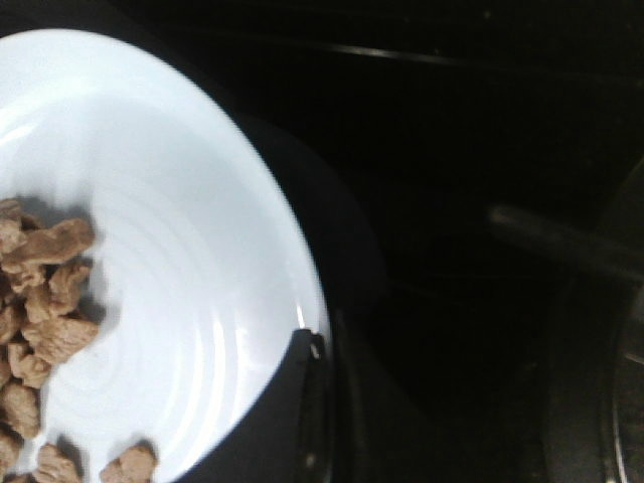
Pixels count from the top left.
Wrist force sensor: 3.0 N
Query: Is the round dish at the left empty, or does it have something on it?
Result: It has something on it, though much of its surface is bare.
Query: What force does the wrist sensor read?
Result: 3.0 N
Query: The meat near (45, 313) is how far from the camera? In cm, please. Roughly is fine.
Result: 16 cm.
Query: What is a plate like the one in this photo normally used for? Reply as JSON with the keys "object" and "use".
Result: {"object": "plate", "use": "holding or serving food"}
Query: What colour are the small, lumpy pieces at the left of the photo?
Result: The small, lumpy pieces are brown.
